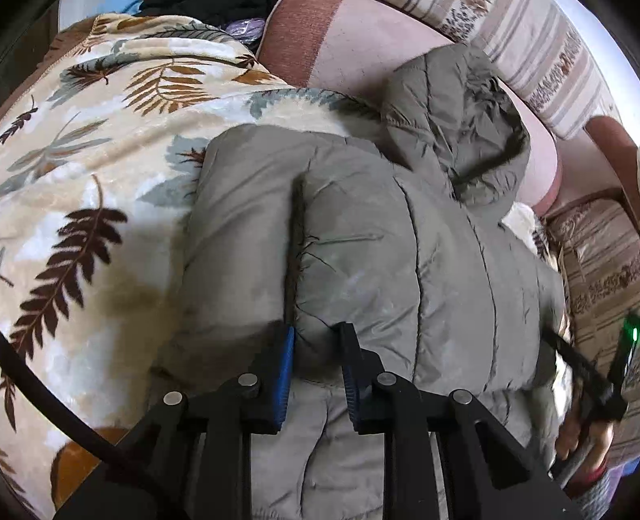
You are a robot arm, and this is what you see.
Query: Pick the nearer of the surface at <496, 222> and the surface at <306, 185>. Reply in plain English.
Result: That would be the surface at <306, 185>.
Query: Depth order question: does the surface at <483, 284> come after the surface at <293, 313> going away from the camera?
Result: Yes.
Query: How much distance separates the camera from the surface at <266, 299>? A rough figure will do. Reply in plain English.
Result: About 115 millimetres from the camera.
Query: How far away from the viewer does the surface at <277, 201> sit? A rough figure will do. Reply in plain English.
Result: I'd estimate 135 millimetres.
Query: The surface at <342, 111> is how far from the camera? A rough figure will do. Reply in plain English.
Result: About 302 millimetres.
